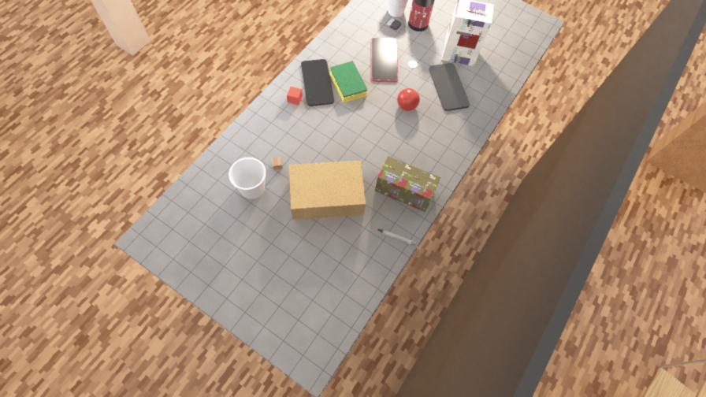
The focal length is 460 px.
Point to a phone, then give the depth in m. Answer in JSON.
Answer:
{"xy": [384, 60], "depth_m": 1.318}

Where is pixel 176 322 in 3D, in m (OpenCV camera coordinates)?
(-0.694, 0.489, 1.810)

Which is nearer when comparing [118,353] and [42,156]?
[118,353]

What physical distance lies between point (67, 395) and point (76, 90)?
141.1 cm

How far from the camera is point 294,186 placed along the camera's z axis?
1.074m

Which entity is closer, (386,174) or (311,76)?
(386,174)

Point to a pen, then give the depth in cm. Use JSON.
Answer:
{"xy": [397, 237], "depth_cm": 109.0}

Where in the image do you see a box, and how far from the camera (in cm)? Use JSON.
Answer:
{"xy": [326, 190], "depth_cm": 107.3}

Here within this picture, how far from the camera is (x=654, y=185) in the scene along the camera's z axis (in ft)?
7.130

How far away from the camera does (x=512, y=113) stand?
7.591 feet

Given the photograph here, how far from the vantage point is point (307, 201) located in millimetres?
1059

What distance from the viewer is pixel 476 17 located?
1192 millimetres

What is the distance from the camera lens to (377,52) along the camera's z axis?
1330 mm

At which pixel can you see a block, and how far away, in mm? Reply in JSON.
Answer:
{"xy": [294, 95], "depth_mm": 1221}

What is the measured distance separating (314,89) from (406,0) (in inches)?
15.43

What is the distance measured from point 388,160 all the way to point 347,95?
9.80 inches

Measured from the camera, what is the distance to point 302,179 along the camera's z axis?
108.3 centimetres

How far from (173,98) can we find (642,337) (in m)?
2.346

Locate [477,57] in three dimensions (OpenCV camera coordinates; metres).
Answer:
(0.352, -0.399, 1.302)

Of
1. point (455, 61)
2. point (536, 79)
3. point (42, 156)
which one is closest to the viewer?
point (455, 61)

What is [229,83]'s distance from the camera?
2.312m
